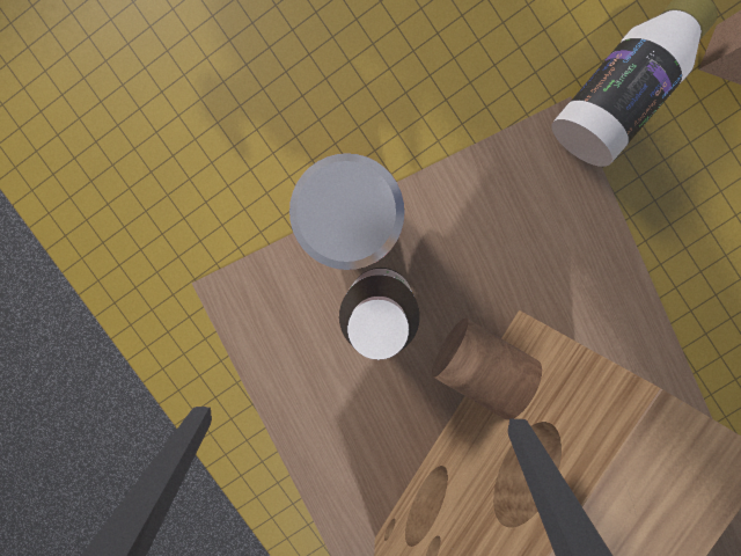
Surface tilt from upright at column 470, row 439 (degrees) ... 0°
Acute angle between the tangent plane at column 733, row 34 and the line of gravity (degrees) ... 0°
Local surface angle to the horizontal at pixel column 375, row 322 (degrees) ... 0°
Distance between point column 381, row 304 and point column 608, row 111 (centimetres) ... 19.1 centimeters
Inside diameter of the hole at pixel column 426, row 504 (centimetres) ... 5.4 centimeters
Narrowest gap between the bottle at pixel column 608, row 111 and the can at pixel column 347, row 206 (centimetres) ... 11.9 centimeters
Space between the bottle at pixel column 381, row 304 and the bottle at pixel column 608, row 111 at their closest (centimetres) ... 14.6 centimeters
